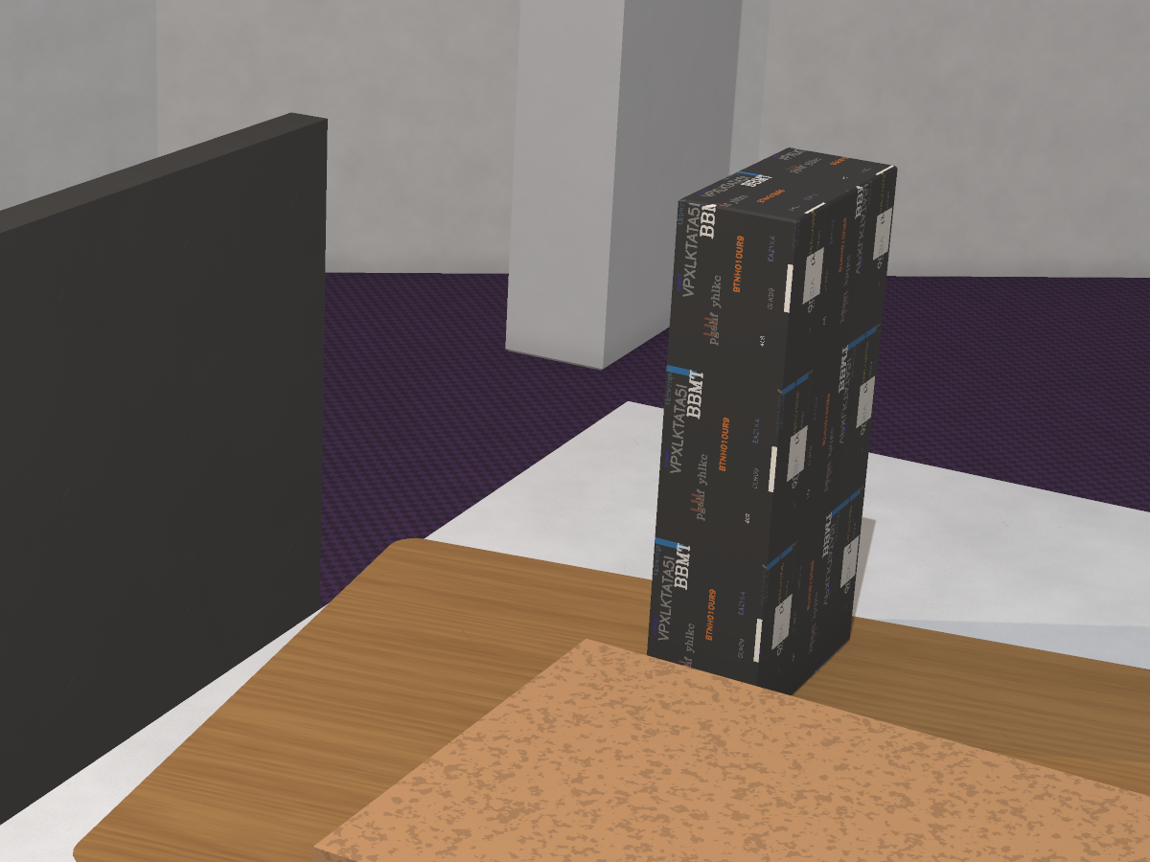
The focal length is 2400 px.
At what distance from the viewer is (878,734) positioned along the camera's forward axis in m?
0.68

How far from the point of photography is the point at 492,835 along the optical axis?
61.9 cm

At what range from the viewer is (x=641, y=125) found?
3.29 m

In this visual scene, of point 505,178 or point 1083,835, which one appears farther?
point 505,178

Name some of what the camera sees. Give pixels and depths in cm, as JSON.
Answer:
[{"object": "box", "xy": [769, 416], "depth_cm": 75.1}]

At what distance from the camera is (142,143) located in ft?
11.79

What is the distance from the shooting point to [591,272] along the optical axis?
329.8cm

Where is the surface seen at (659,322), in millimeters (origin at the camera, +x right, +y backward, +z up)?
(123, -3492, 158)

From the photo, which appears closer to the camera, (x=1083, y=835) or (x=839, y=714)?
(x=1083, y=835)

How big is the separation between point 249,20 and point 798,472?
289.9cm

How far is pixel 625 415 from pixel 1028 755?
330 millimetres

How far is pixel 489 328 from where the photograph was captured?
3.49m

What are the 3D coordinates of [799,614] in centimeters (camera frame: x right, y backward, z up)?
(7.5, -80.5, -6.2)

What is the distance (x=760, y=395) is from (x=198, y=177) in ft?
1.23

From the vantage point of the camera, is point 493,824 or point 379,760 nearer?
point 493,824

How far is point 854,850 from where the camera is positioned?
2.037 ft

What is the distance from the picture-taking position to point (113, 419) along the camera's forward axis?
3.335 ft

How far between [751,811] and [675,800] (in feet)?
0.07
